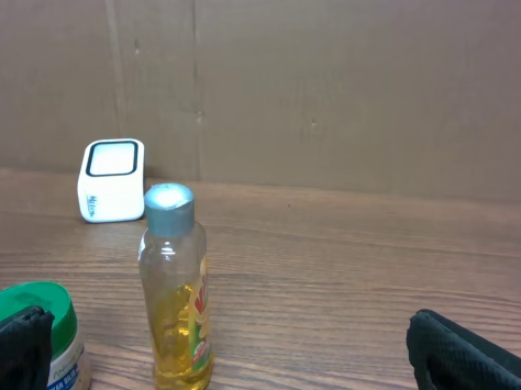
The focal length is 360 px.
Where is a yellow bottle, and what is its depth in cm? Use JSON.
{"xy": [174, 245], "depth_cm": 22.5}
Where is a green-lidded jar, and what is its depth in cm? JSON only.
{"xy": [45, 294], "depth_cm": 25.3}
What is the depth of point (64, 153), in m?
0.686
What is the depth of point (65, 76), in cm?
62.1
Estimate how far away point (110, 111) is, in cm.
63.3
